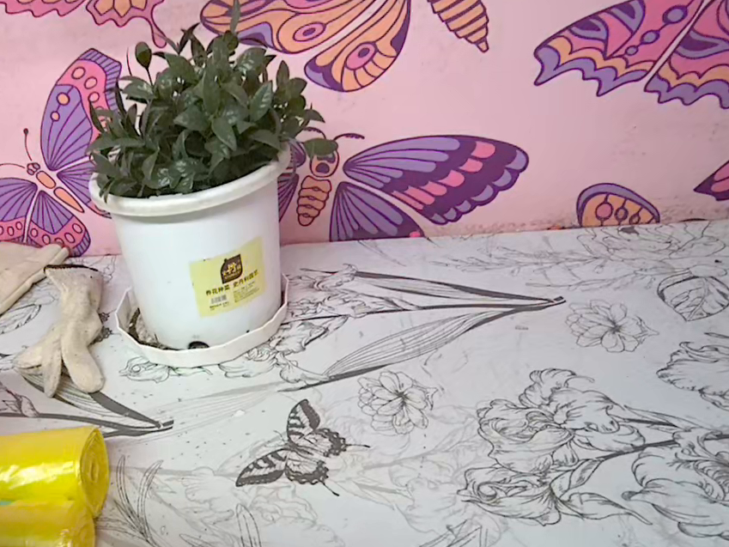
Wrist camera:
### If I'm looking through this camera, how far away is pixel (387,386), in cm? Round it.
46cm.

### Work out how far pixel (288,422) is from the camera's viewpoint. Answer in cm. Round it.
42cm.

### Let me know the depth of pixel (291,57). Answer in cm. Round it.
61cm.

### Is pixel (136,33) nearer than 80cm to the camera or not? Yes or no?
Yes.

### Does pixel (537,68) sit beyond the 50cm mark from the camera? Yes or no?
Yes.

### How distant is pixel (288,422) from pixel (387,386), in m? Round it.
0.08m.

